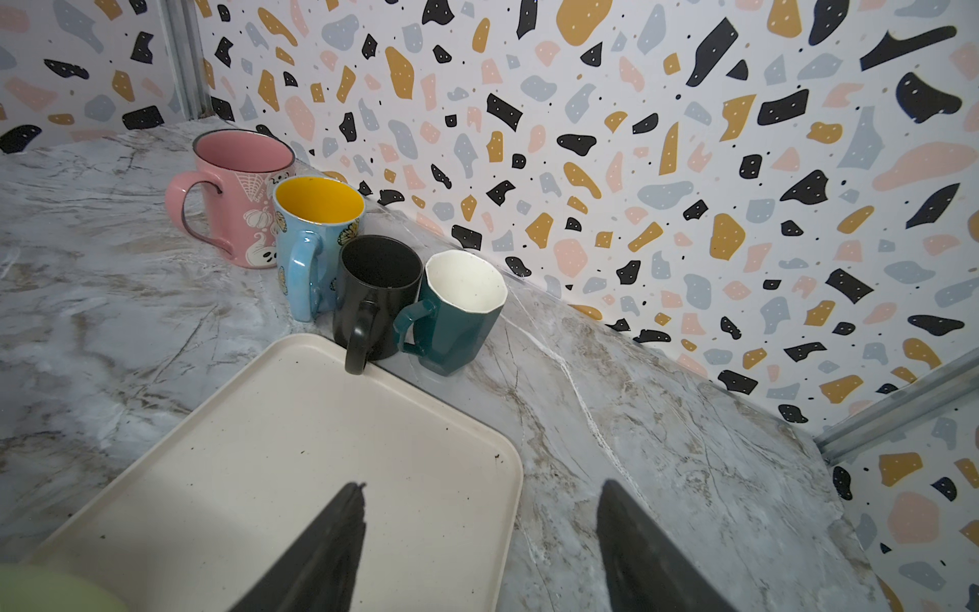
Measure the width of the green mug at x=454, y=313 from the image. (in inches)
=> 2.9
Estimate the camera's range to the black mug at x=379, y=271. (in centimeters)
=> 37.8
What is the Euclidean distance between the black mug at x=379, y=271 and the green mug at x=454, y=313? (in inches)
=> 4.7
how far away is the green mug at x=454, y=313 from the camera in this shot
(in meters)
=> 0.307
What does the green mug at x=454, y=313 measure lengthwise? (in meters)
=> 0.122
